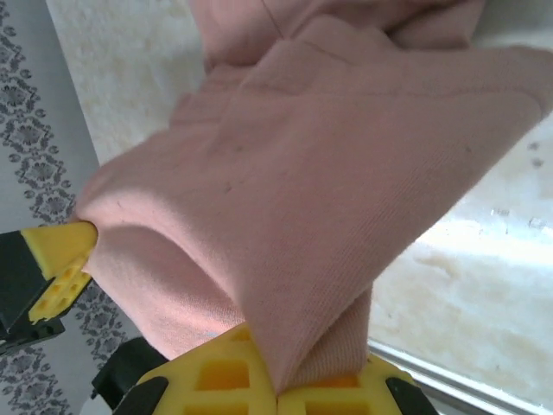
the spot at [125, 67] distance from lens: 39.5 centimeters.
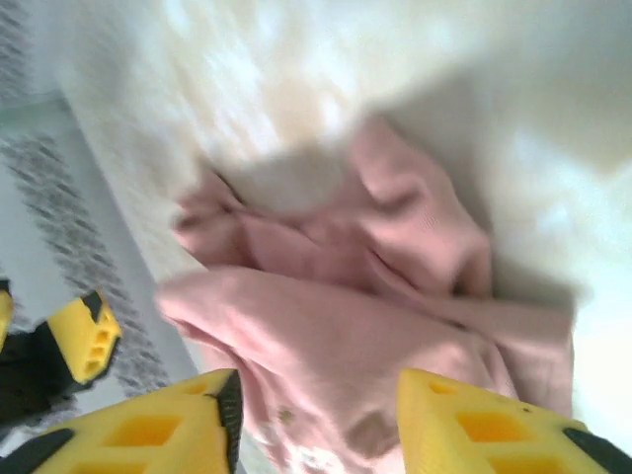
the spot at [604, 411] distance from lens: 13.2 centimeters.
